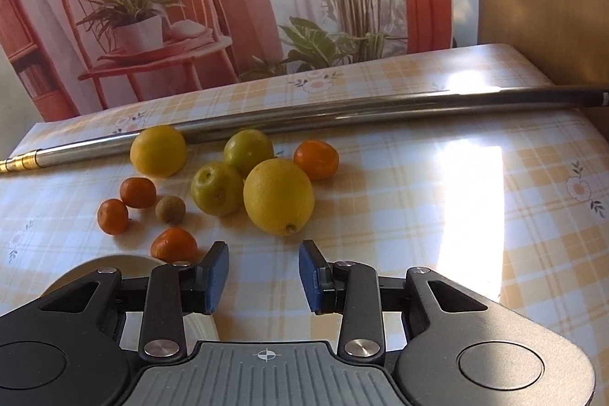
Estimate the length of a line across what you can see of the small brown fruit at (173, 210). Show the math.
Actual size: about 2.9 cm
Endpoints: (155, 206), (185, 214)
Size in pixels = sqrt((185 - 155)^2 + (214 - 206)^2) = 31 px
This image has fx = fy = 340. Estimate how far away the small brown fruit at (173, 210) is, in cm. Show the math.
Distance = focal length * actual size / size in pixels = 340 * 2.9 / 31 = 31.8 cm
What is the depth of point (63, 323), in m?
0.06
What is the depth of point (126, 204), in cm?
32.4
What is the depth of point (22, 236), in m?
0.36
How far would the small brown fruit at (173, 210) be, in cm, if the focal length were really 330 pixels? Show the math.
Distance = focal length * actual size / size in pixels = 330 * 2.9 / 31 = 30.9 cm
